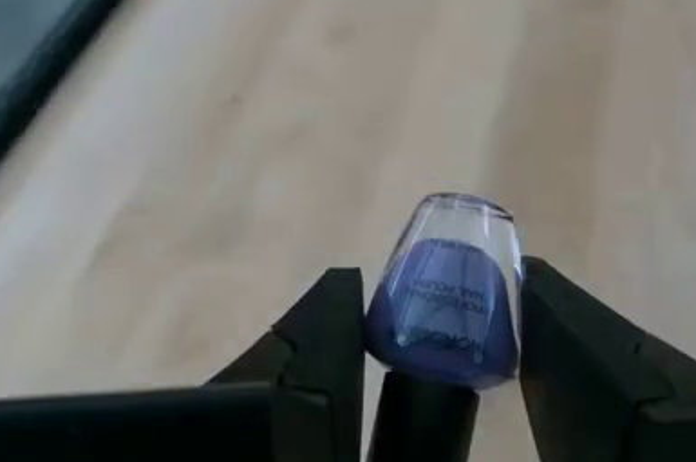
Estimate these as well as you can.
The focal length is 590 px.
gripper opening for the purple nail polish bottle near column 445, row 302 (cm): 2.2
